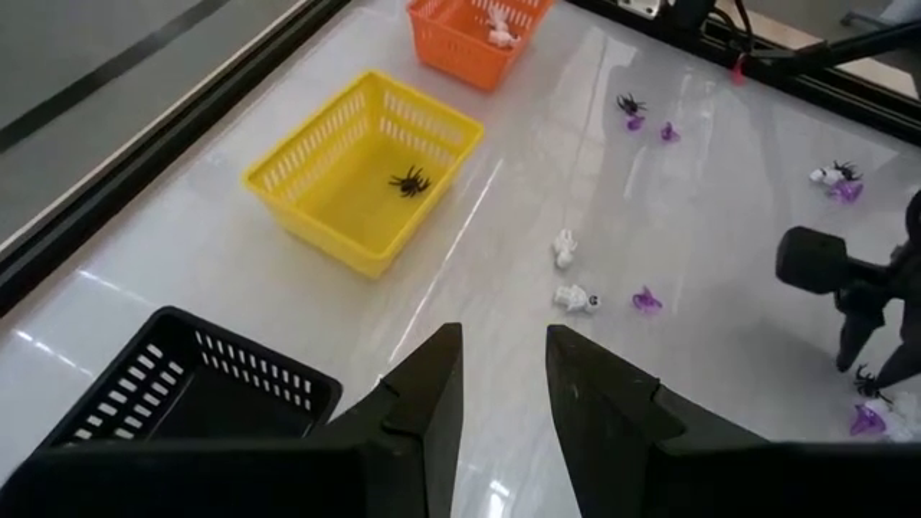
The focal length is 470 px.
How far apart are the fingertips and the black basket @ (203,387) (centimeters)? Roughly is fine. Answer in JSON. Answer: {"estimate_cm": 25}
